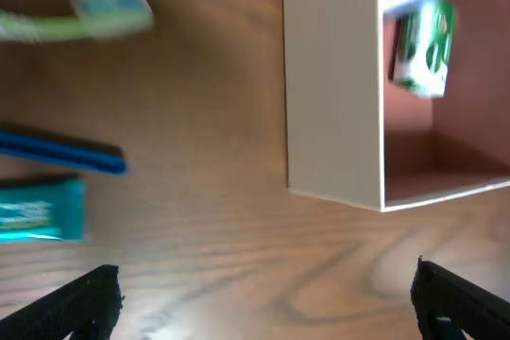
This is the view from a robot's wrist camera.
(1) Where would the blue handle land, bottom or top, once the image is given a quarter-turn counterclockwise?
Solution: Bottom
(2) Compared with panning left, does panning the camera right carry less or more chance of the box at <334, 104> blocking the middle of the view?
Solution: More
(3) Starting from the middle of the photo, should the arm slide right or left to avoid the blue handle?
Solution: Right
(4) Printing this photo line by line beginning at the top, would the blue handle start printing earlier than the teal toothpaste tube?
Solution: Yes
